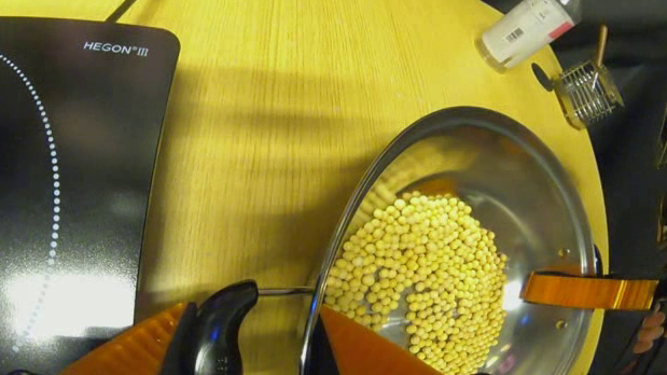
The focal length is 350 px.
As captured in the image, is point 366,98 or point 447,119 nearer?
point 447,119

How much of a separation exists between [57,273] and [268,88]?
0.640 feet

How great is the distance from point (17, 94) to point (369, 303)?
24.0cm

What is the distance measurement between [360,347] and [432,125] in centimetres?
13.4

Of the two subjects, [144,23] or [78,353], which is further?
[144,23]

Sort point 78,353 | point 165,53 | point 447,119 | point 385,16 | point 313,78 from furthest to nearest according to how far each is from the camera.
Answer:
point 385,16
point 313,78
point 447,119
point 165,53
point 78,353

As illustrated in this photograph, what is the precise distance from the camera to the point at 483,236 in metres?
0.274

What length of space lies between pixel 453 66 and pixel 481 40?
0.321ft

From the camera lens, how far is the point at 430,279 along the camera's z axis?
239 millimetres

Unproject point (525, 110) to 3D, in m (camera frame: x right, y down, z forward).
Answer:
(0.271, -0.110, 0.412)

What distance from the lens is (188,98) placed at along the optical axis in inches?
8.17

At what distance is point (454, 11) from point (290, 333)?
0.489 m

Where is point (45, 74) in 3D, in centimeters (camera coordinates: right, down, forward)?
(-12.8, -5.8, 10.7)

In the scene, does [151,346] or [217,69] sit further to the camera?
[217,69]

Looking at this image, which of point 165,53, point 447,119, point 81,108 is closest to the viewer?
point 81,108

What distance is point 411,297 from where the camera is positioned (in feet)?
0.751

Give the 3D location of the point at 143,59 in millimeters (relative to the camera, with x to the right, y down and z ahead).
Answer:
(-87, -68, 133)

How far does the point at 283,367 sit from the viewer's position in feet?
0.607

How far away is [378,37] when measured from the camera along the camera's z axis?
12.38 inches

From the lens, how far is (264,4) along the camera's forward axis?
263 millimetres

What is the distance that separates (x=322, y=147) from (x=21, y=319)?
0.215m

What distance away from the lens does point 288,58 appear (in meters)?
0.254

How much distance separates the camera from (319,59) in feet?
0.882
